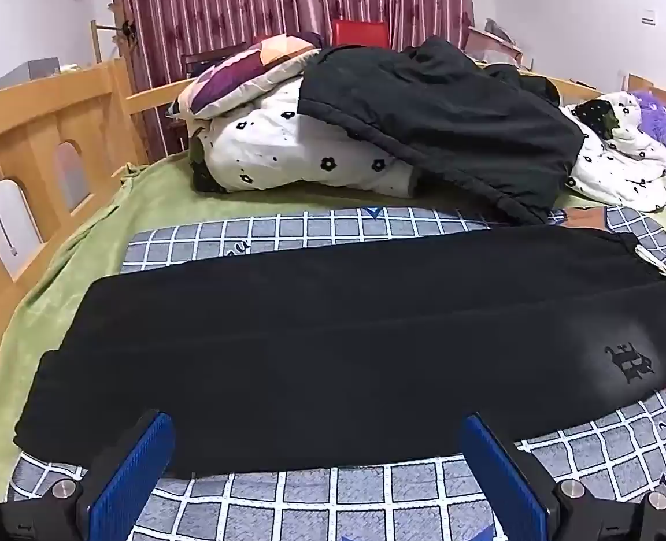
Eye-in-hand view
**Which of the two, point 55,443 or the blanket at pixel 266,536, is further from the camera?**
It's point 55,443.

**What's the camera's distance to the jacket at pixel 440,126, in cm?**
The jacket at pixel 440,126 sits about 52.2 centimeters away.

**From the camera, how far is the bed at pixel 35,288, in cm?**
Around 45.6 centimeters.

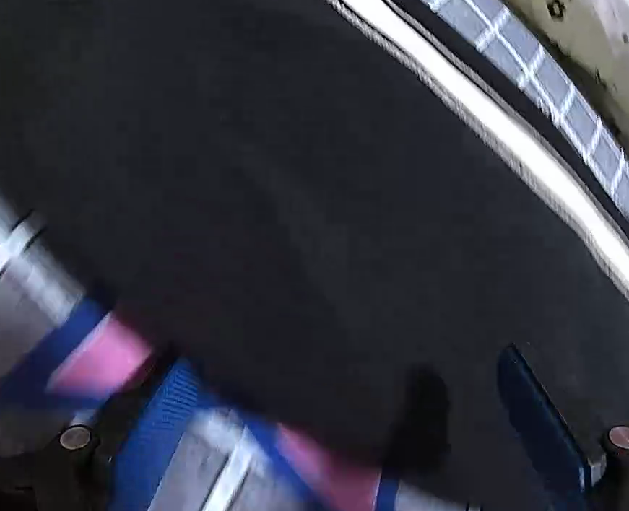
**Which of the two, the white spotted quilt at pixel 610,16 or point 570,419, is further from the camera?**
It's the white spotted quilt at pixel 610,16.

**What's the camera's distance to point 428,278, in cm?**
Point 428,278 sits about 14.4 centimeters away.

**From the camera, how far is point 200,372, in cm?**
Around 10.4 centimeters.

